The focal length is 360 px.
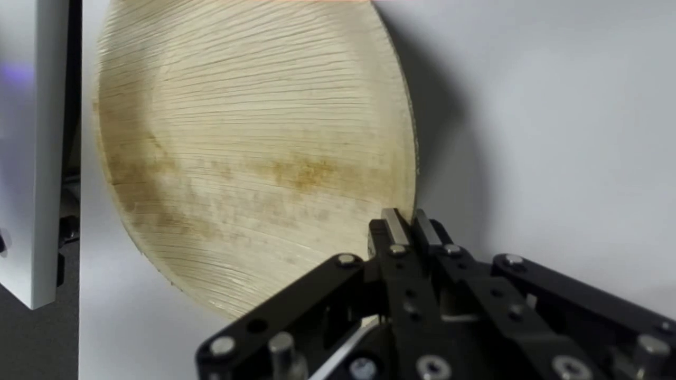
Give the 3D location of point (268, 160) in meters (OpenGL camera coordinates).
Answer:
(-0.042, 0.019, -0.236)

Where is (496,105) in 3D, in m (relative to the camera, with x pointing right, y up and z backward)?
(0.082, 0.042, -0.181)

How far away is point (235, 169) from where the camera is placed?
0.247 meters

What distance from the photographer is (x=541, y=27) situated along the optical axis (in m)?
0.167

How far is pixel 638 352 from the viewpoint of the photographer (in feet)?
0.278

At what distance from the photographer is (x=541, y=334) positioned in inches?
3.15

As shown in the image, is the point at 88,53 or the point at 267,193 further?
the point at 88,53

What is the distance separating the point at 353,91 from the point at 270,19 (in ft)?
0.225

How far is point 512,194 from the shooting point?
0.187 meters

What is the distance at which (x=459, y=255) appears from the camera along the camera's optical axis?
0.124 meters

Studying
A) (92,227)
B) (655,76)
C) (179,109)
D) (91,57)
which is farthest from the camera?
(92,227)

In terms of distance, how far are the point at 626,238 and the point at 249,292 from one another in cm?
20.7

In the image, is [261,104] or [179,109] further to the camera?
[179,109]

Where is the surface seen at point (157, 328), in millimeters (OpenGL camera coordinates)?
(-167, -132, -345)

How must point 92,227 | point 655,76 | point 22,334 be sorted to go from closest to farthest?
point 655,76
point 92,227
point 22,334

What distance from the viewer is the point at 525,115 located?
177mm

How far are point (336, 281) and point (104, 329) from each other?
39.0 cm

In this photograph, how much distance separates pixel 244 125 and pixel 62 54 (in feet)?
0.710

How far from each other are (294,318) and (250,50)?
182 mm

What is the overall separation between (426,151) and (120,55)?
0.216m

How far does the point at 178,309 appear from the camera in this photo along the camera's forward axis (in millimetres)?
326

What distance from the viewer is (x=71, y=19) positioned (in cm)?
31.5

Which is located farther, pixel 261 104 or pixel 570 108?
pixel 261 104
